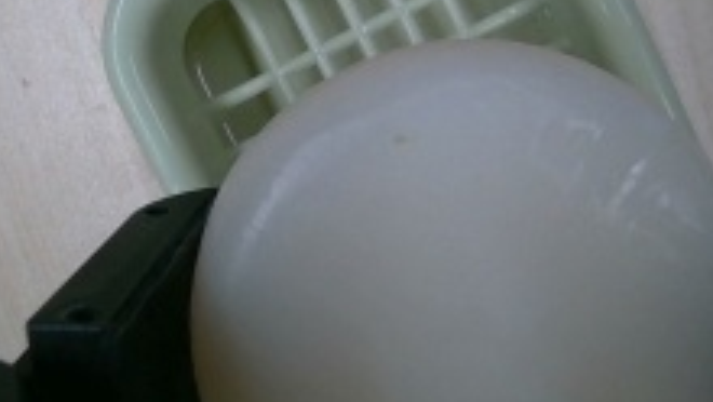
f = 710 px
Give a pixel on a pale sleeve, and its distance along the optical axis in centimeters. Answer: I can't find the pale sleeve in this picture.
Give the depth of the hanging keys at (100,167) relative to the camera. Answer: I can't spot any hanging keys.
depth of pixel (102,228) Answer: About 15.6 cm from the camera.
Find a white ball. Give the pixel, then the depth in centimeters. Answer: (478,293), 7.1 cm
